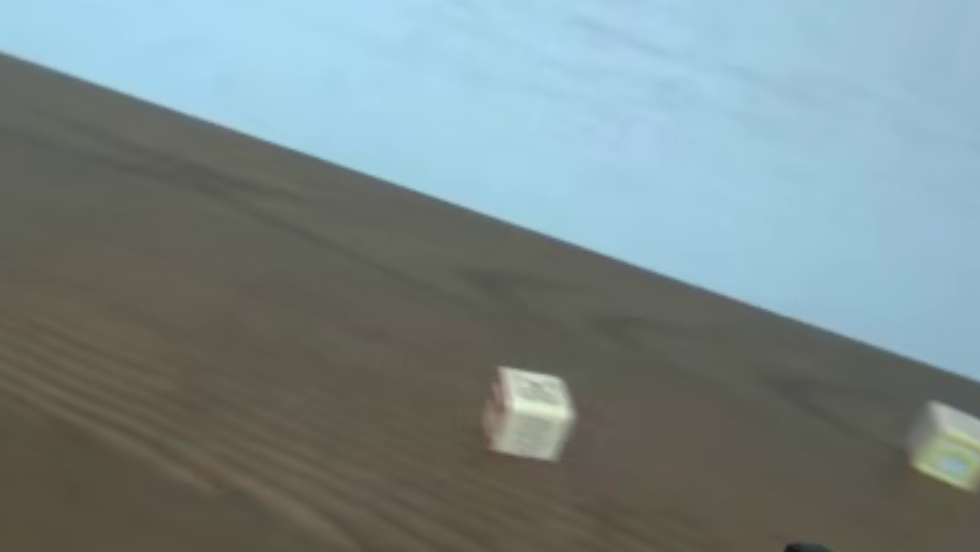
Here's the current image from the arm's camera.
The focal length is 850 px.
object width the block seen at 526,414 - 42 millimeters
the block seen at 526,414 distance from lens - 387 millimeters
